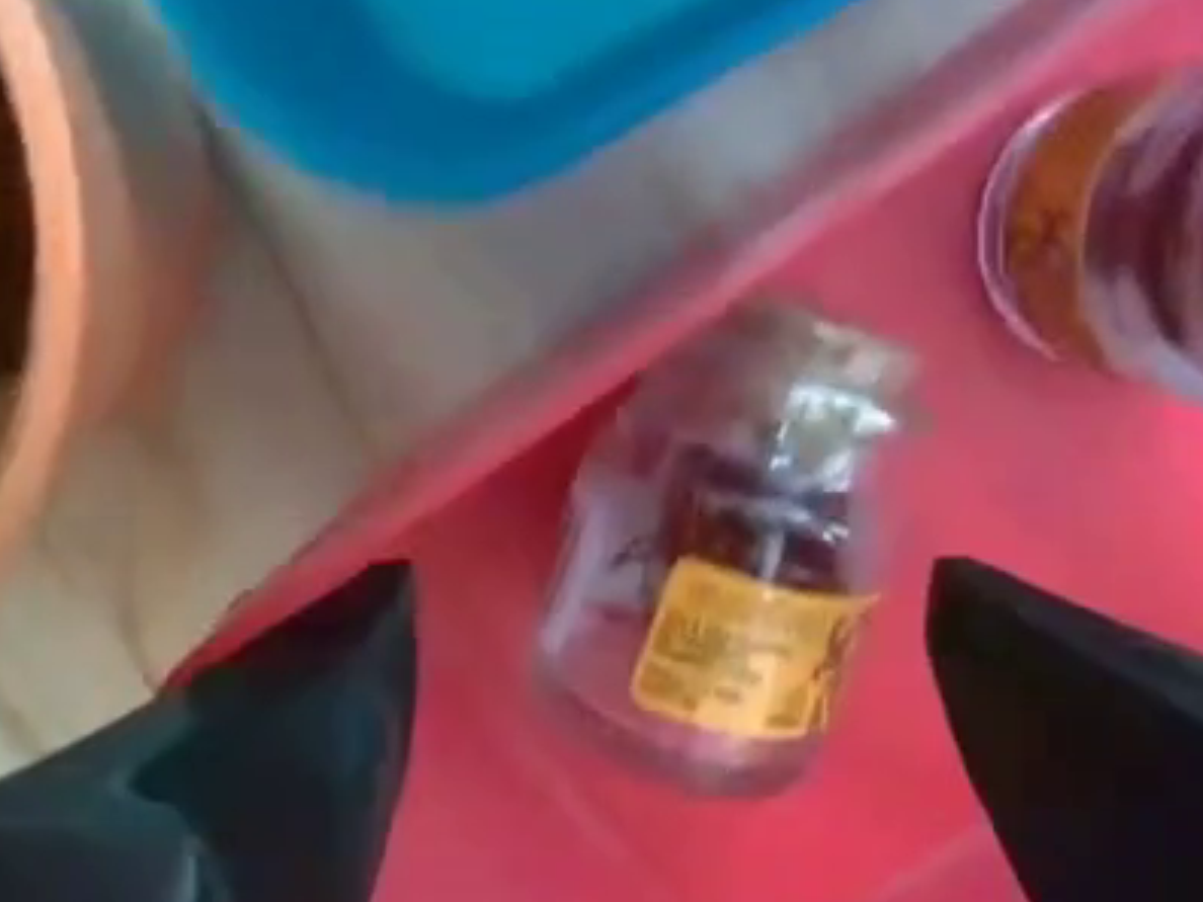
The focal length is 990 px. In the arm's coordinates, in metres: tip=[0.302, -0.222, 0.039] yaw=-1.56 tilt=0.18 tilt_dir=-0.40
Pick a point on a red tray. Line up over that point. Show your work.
Red tray: pixel (1067, 542)
Going straight down, the gripper lands at: (641, 502)
Offset right in the picture ≈ 0.069 m
Offset up in the picture ≈ -0.008 m
Picture right, in the arm's axes = (cos(yaw), sin(yaw)) = (cos(-1.56), sin(-1.56)) = (0.011, -1.000)
Picture up, in the arm's axes = (-sin(yaw), cos(yaw)) = (1.000, 0.011)
Move = offset right * picture right + offset up * picture up = 0.069 * (0.011, -1.000) + (-0.008) * (1.000, 0.011) = (-0.007, -0.069) m
New position = tip + move = (0.302, -0.222) + (-0.007, -0.069) = (0.295, -0.291) m
Length of the move = sqrt((-0.007)^2 + (-0.069)^2) = 0.069 m
Lined up already (within 0.02 m)? 0.069 >= 0.02, so no
